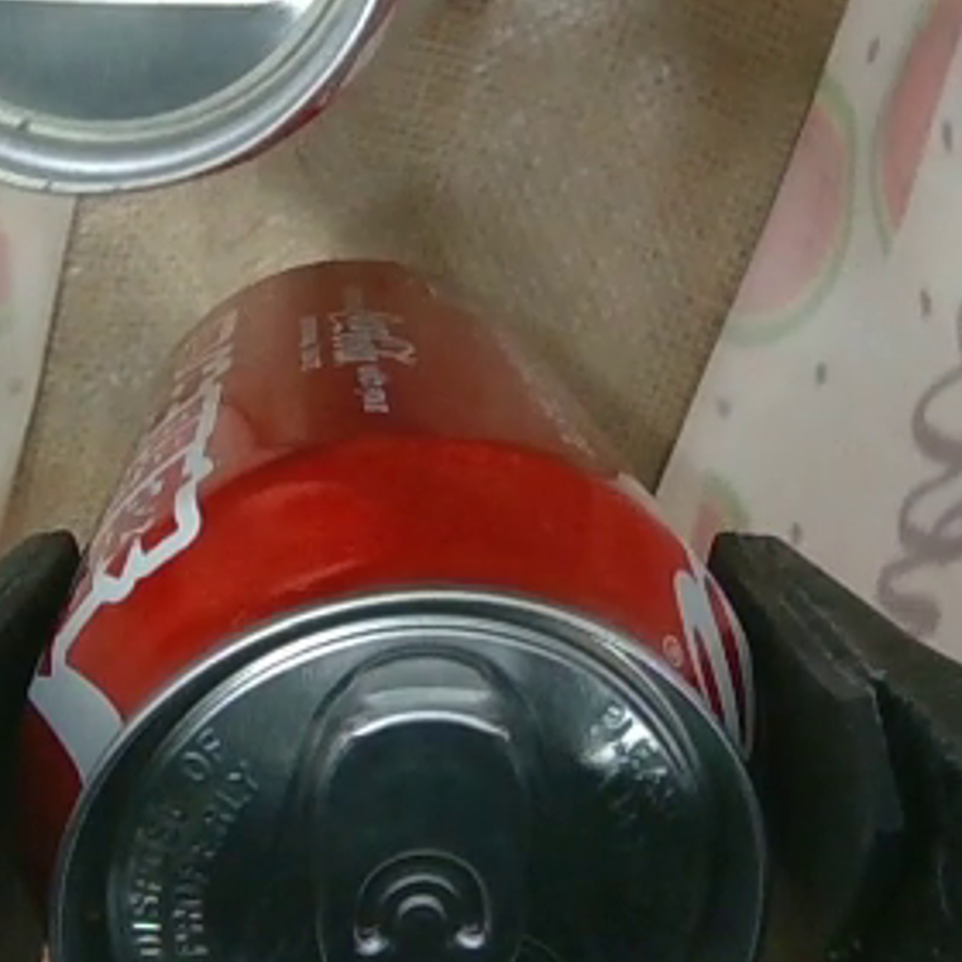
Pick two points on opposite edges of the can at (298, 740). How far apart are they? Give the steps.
Real size ≈ 5.5 cm
Edges: (21, 762), (751, 706)
Apparent size = √((751 - 21)² + (762 - 706)²) = 732 px
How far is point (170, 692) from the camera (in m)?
0.09
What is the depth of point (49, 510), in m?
0.26
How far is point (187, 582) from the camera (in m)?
0.10
